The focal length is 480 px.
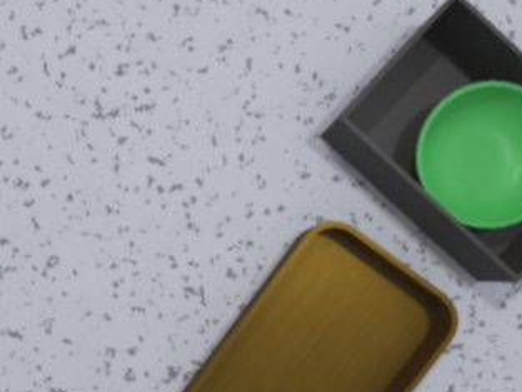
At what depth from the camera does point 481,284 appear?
0.355 meters

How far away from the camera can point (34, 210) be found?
1.012 ft

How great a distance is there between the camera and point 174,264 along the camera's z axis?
0.320 metres

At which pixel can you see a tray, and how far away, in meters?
[312, 366], 0.323 meters

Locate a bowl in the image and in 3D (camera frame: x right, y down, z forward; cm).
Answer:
(490, 154), at (14.1, -2.1, 36.2)

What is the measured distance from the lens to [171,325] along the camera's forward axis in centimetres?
31.3
